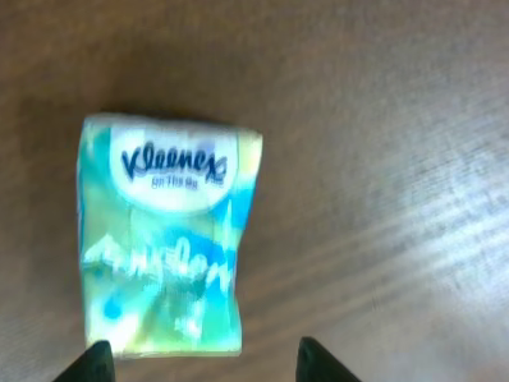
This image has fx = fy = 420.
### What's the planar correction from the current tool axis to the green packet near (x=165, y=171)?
1.1 centimeters left; 3.2 centimeters up.

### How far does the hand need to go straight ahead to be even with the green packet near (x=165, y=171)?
3.9 centimeters.

